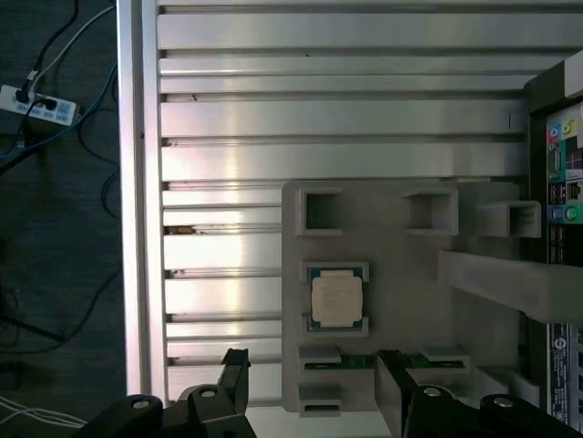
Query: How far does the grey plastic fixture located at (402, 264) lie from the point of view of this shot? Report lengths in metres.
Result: The depth is 0.324 metres.
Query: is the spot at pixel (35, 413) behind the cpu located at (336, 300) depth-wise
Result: Yes.
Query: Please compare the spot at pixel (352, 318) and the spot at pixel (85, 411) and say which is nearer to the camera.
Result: It's the spot at pixel (352, 318).
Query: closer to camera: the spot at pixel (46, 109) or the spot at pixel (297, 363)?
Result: The spot at pixel (297, 363) sits closer.
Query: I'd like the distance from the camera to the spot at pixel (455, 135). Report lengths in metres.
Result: Roughly 0.331 metres.
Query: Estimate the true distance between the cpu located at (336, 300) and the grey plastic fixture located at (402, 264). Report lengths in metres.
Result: Close to 0.070 metres.
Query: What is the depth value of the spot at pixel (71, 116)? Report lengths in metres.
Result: About 1.115 metres.
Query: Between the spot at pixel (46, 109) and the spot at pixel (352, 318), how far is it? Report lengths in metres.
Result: Roughly 1.224 metres in a straight line.
